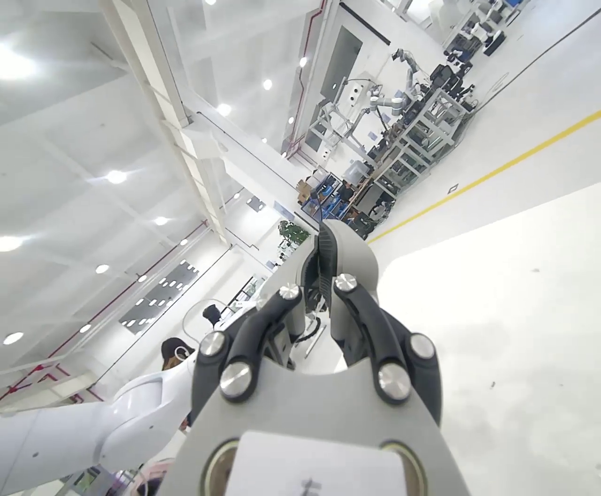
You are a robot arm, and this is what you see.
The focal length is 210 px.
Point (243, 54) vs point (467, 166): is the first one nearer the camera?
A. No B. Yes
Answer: A. No
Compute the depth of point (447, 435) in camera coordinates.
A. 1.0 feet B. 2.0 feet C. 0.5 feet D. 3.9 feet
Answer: A. 1.0 feet
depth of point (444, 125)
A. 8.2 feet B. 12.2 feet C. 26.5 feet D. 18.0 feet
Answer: B. 12.2 feet
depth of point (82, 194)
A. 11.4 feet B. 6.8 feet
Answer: A. 11.4 feet
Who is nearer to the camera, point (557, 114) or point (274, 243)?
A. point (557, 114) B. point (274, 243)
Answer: A. point (557, 114)
